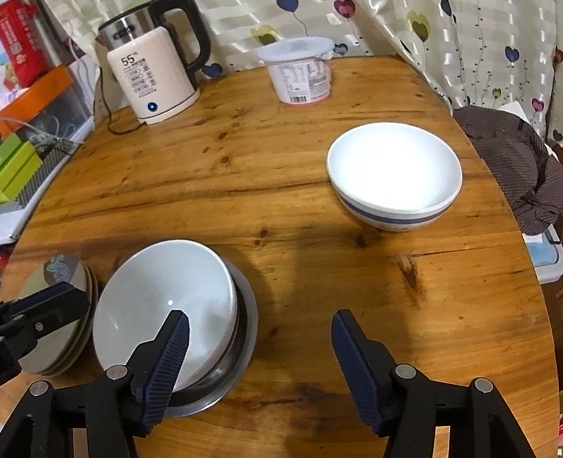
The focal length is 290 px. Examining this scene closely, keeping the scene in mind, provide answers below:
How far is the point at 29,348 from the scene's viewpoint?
0.094 meters

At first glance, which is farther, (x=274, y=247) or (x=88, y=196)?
(x=88, y=196)

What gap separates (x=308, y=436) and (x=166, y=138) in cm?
46.1

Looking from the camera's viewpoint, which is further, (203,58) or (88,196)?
(203,58)

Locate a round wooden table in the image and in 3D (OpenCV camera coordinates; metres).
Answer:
[305,186], at (0.026, -0.044, 0.295)

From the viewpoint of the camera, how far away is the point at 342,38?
54.4 centimetres

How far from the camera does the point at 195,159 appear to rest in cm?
37.2

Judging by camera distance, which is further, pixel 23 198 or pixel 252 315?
pixel 23 198

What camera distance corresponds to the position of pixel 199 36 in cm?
42.5

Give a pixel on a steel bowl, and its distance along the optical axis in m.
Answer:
(247,320), 0.174 m

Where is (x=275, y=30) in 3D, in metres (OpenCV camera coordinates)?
(-0.003, -0.454, 0.537)

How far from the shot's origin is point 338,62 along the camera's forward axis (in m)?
0.512

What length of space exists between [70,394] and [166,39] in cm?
54.7

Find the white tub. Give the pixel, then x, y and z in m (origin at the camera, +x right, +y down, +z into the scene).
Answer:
[301, 71], at (0.031, -0.223, 0.358)

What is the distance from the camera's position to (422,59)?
530mm

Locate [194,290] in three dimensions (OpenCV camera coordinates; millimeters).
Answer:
(-62, 44, 195)

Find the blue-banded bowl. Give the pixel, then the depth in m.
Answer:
[395,179], 0.240 m

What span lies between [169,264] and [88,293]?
0.116 meters

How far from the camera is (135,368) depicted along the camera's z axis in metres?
0.072

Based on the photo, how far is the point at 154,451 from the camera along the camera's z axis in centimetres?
15.3

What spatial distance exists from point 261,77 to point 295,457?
596 millimetres
